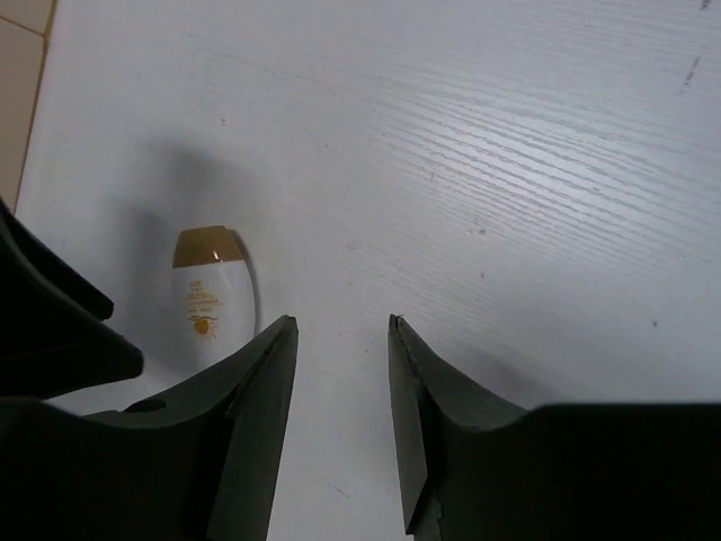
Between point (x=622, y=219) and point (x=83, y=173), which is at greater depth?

point (x=83, y=173)

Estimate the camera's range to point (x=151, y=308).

about 13.0 in

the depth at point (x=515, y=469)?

about 1.6 in

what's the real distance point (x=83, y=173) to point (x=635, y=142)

about 15.2 in

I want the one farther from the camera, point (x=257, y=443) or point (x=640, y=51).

point (x=640, y=51)

